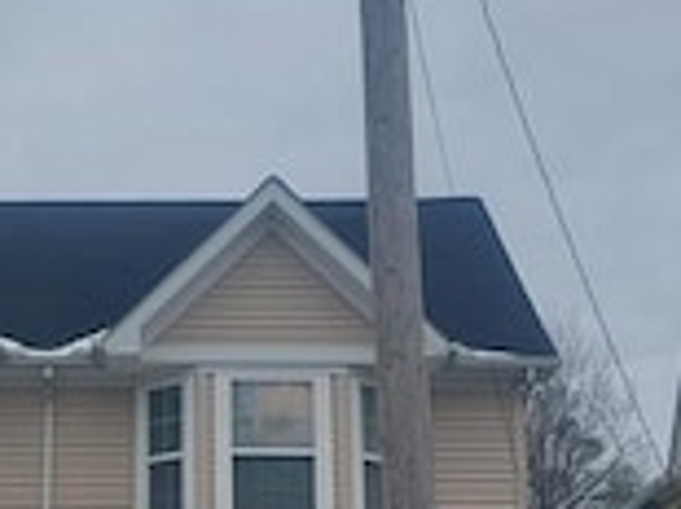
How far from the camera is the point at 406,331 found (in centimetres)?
812

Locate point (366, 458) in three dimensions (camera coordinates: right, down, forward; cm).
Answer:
(22, 179, 1673)

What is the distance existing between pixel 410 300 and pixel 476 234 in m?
11.6

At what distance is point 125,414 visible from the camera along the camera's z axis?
16959 mm

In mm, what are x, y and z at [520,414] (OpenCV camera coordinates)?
(1563, 1430, 17186)

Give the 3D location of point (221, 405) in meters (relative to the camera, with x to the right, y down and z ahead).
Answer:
(-1.04, 1.33, 16.61)

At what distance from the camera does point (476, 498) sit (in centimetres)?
1688

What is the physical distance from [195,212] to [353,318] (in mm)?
3805

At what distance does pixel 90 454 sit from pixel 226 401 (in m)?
1.33

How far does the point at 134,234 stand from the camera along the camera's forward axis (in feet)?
64.8

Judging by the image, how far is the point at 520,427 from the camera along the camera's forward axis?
1708 cm

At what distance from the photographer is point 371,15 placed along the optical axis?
28.5ft

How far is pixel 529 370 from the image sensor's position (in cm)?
1706

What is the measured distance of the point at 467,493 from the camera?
16883 millimetres

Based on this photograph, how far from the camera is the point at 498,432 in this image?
1708 centimetres
